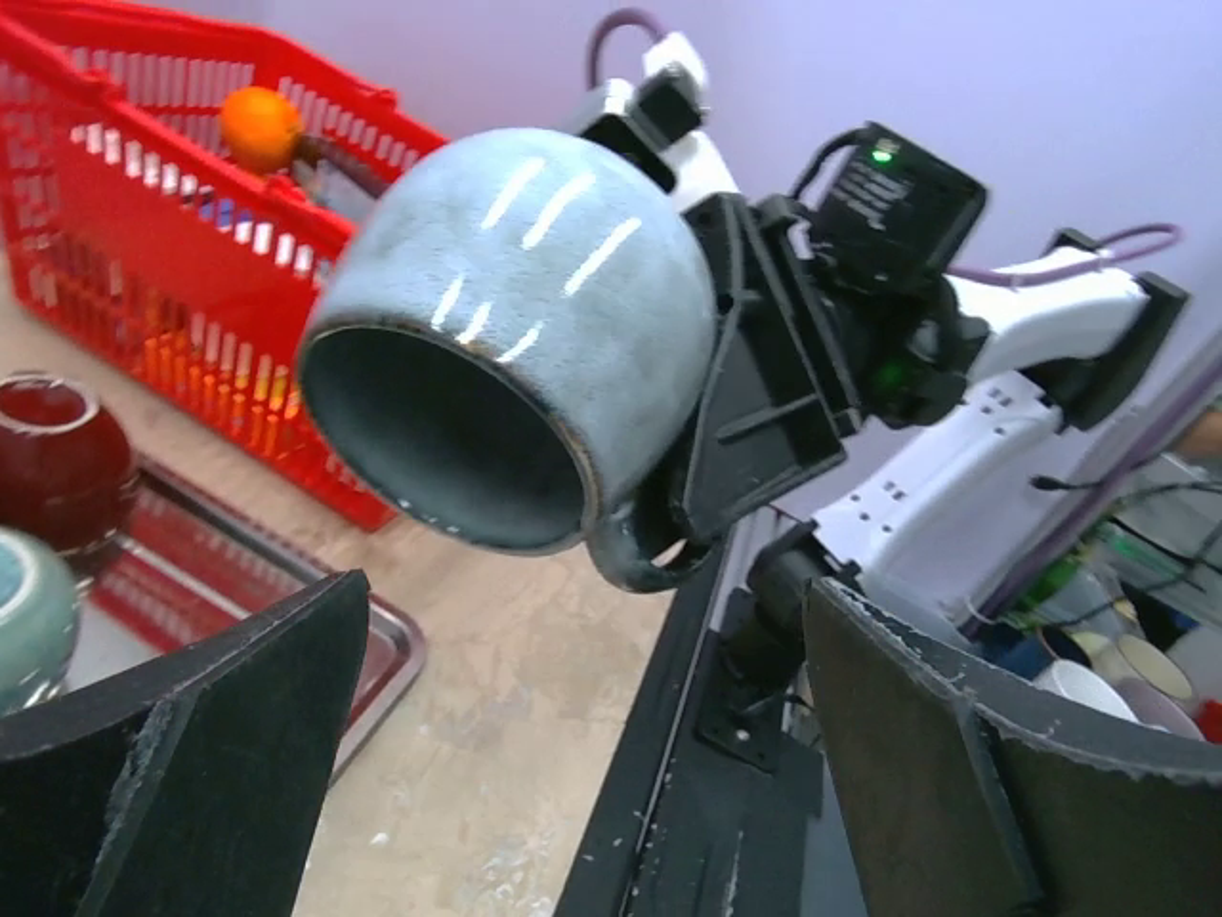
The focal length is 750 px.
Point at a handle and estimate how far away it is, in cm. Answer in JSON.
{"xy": [625, 543], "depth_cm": 19.8}
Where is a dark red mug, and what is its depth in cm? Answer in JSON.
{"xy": [65, 449], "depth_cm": 44.4}
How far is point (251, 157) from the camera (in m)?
0.719
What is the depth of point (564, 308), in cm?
15.0
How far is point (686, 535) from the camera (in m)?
0.199
